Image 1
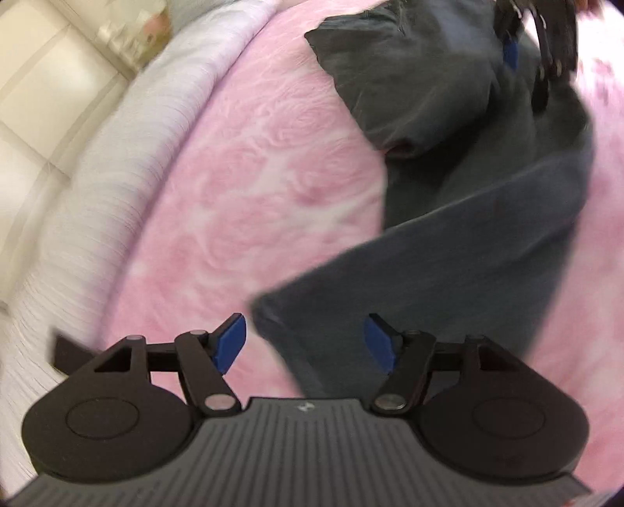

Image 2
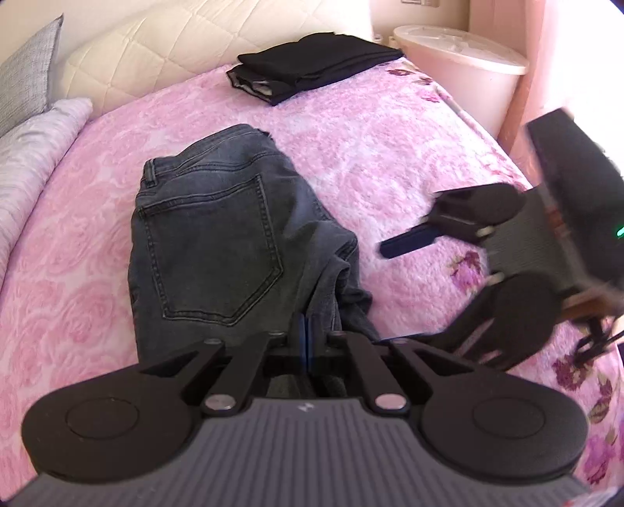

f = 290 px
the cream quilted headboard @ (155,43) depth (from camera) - 60.9 cm
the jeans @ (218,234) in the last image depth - 29.3 cm
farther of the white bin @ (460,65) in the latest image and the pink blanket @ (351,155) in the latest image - the white bin
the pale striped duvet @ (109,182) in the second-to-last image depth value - 47.5 cm
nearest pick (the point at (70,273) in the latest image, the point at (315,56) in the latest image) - the point at (70,273) in the latest image
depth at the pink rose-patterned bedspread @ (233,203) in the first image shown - 37.5 cm
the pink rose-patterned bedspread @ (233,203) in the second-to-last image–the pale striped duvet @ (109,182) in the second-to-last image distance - 33.5 cm
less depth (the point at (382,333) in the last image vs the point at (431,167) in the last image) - the point at (382,333) in the last image
